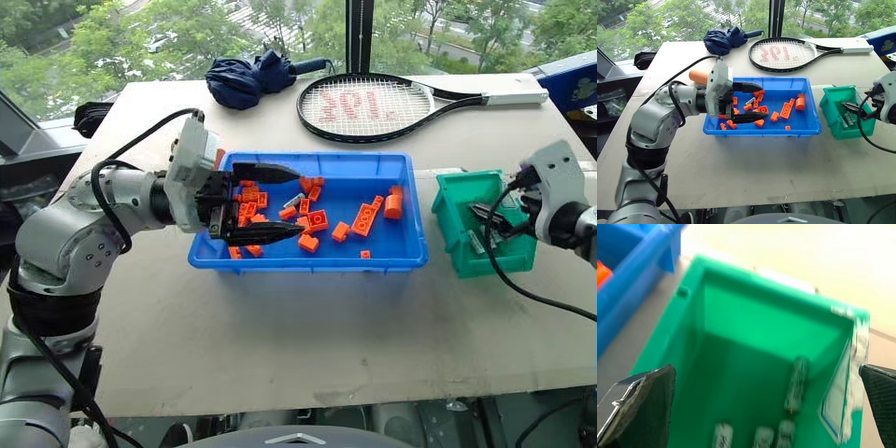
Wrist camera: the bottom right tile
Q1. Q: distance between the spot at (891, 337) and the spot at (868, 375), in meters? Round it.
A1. about 0.20 meters

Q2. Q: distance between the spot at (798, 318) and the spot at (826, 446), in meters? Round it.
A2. about 0.09 meters

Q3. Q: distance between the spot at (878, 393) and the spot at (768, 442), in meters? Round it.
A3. about 0.11 meters

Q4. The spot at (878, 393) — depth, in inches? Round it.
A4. about 3 inches

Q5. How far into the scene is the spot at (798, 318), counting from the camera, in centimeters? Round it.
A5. about 18 centimeters

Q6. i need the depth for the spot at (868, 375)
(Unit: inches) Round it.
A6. about 4 inches

